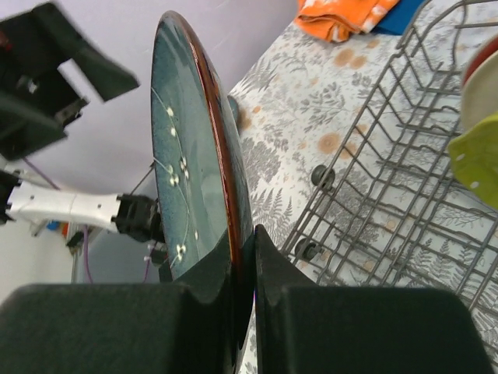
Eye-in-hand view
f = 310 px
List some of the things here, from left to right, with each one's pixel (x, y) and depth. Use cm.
- orange cloth: [328, 20], 56.2 cm
- metal dish rack: [388, 209], 39.6 cm
- blue cloth: [395, 22], 49.7 cm
- yellow green bowl: [473, 154], 25.5 cm
- white bowl: [479, 94], 24.2 cm

